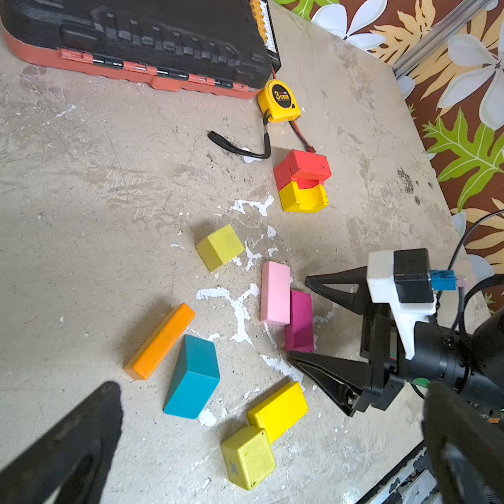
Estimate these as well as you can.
Input: With left and right reversed by mistake, which of the orange bar seen at (163, 338) or the yellow cube seen at (248, 455) would be picked as 'the one on the right'? Format: JSON
Output: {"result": "the orange bar"}
Input: If a horizontal line sweeps up the photo from its bottom edge, which would it touch first, the teal block seen at (194, 380) or the pink bar seen at (276, 271)? Format: JSON
Output: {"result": "the teal block"}
Input: Gust hitting the orange bar seen at (163, 338) on its centre-facing side: would it move left or right in the photo? Format: JSON
Output: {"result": "left"}
Input: Suppose the photo is turned upside down. Does the orange bar seen at (163, 338) end up nearer the top than the yellow cube seen at (248, 455)? Format: JSON
Output: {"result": "no"}
